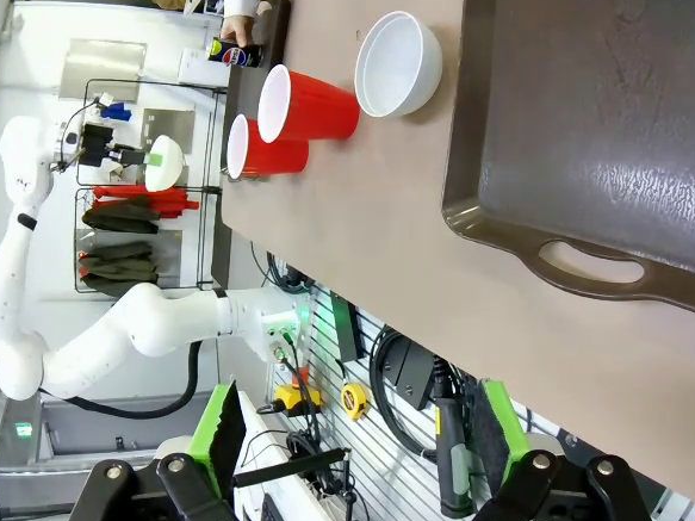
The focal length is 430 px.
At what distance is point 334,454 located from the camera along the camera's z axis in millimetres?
683

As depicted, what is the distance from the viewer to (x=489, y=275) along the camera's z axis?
1.181ft

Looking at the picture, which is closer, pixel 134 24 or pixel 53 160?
pixel 53 160

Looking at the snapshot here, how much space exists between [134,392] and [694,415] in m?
5.27

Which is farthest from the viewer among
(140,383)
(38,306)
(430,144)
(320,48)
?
(140,383)

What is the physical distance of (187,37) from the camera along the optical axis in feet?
11.96

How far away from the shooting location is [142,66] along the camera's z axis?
354.3cm

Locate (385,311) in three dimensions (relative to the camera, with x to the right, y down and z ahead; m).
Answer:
(0.044, 0.059, 0.491)

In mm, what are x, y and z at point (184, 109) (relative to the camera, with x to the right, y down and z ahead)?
(-1604, -1494, 3864)

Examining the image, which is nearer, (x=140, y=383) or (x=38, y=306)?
(x=38, y=306)

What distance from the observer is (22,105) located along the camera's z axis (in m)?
3.08

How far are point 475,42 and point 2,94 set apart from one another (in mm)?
4490

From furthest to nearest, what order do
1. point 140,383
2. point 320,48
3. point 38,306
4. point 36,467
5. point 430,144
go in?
point 140,383 → point 38,306 → point 36,467 → point 320,48 → point 430,144

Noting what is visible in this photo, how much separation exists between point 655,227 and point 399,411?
0.55 meters

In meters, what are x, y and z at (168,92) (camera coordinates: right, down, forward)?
(-1.738, -1.642, 3.739)

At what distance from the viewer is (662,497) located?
301mm

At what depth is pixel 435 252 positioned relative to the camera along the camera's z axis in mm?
419

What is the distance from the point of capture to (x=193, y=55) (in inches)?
141.46

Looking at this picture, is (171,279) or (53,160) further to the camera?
(171,279)

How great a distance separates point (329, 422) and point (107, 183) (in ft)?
12.09

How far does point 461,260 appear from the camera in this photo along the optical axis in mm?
388

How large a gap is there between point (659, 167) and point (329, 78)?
1.621 feet

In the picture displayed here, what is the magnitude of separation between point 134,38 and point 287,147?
392.4 centimetres
